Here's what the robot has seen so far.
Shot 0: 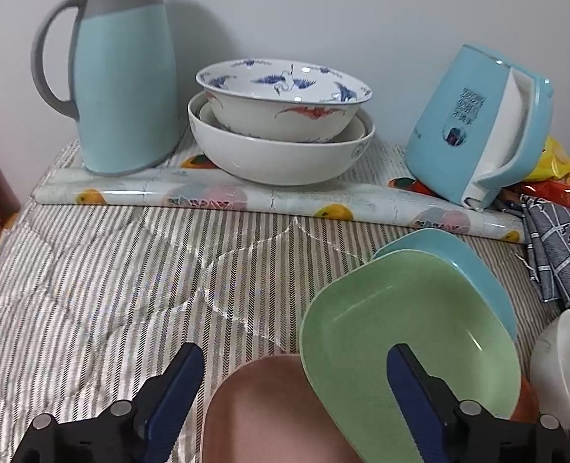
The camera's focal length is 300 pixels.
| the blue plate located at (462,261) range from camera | 26.0 cm |
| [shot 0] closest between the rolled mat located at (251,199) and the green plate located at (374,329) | the green plate |
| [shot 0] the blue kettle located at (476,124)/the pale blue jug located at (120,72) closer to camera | the pale blue jug |
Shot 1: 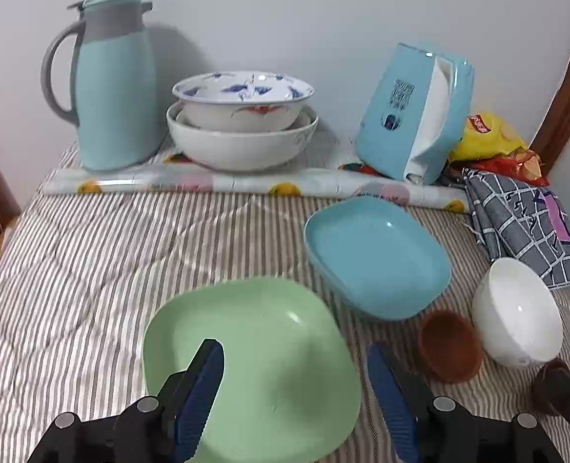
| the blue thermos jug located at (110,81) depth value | 28.6 cm |
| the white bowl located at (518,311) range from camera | 25.5 cm |
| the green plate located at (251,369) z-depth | 20.8 cm |
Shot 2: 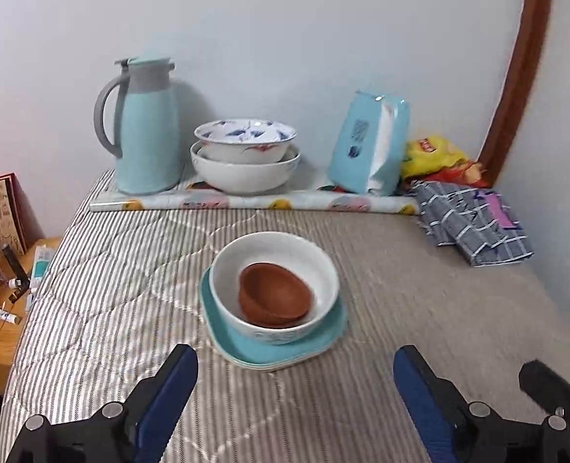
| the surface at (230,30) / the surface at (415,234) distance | 52.4 cm |
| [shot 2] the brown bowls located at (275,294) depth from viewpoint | 29.0 cm |
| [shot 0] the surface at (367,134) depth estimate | 28.8 cm |
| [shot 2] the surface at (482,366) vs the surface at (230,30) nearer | the surface at (482,366) |
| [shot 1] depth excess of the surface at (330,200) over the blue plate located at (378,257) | 6.2 cm |
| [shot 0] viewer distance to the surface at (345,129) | 31.1 cm |
